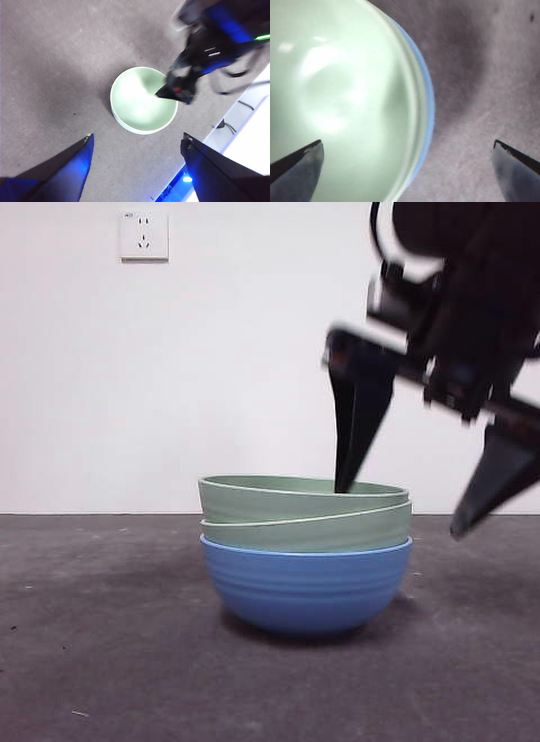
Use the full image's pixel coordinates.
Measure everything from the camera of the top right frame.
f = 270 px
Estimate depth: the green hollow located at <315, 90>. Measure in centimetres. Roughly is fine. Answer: 20 cm.
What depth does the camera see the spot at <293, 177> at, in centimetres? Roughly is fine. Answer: 10 cm.
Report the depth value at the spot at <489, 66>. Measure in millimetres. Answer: 188 mm.
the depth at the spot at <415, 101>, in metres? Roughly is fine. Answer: 0.15 m.
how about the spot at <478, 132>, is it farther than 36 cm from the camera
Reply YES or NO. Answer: NO.
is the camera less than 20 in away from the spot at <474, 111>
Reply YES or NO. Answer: YES.
